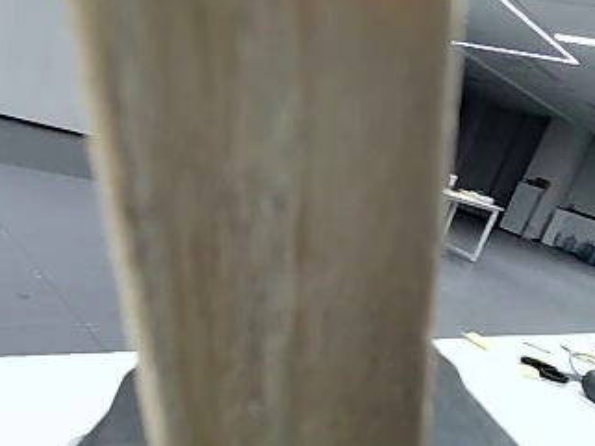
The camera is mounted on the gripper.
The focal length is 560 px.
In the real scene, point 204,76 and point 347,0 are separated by 1.2 cm, point to point.
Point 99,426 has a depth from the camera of 6.7 cm.
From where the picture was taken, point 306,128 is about 4.8 cm away.
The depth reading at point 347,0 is 4.7 cm.
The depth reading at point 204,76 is 4.8 cm.
